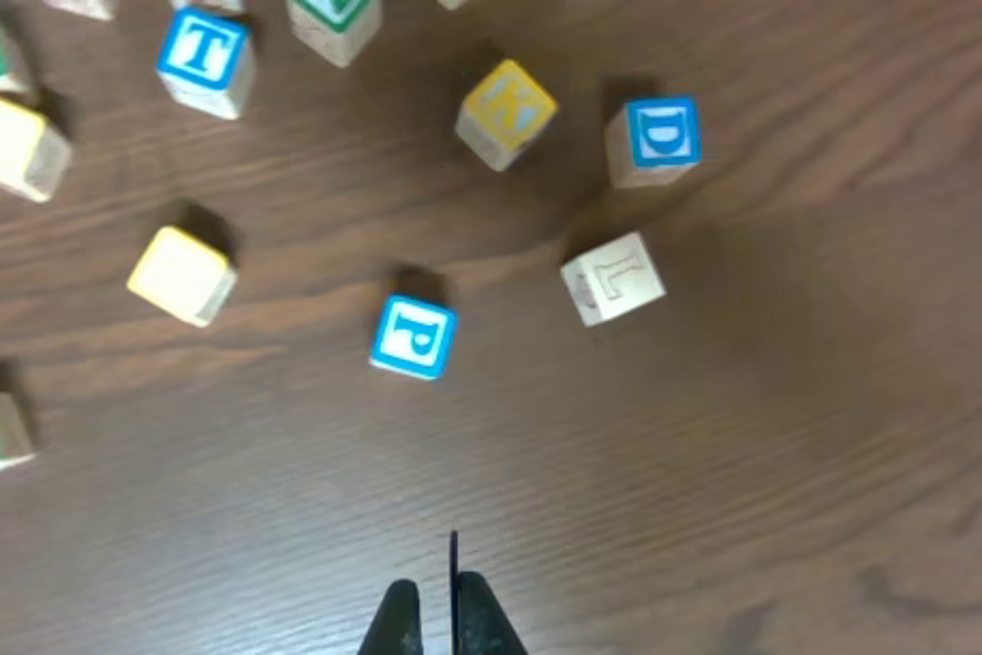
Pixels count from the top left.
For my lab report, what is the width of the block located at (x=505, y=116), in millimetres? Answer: 40 mm
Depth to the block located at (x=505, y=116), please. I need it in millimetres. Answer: 304 mm
